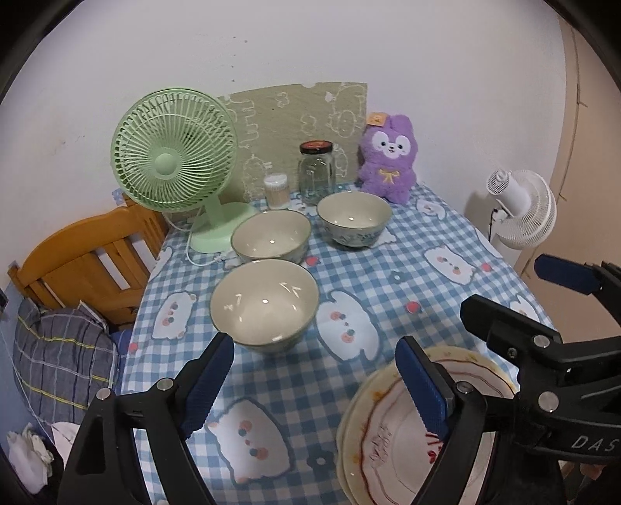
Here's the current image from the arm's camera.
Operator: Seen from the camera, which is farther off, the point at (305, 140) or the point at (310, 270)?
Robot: I think the point at (305, 140).
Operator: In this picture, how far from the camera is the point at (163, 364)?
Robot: It's roughly 27.5 centimetres from the lens.
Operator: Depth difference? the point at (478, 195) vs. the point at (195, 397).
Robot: 65.1 centimetres.
